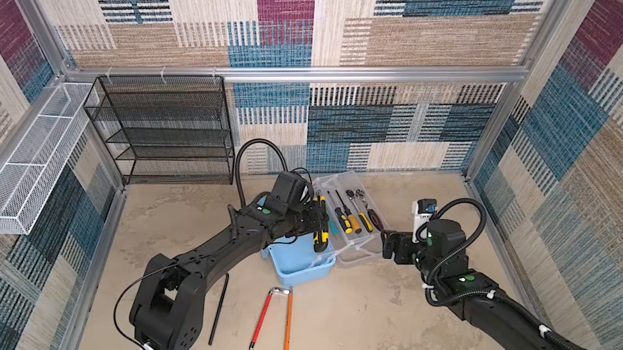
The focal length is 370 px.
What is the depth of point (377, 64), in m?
0.973
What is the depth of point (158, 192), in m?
1.208
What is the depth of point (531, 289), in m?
0.995
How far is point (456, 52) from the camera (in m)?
0.952
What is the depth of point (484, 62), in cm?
97.3
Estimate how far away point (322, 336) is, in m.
0.887
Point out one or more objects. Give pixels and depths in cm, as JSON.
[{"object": "black metal rod", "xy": [211, 338], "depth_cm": 89.0}, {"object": "black mesh shelf rack", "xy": [158, 130], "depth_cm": 112.5}, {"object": "white wire mesh basket", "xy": [12, 203], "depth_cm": 71.8}]
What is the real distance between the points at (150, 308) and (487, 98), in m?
1.060
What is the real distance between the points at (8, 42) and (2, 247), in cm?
43.5
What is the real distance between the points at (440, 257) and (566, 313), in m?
0.461
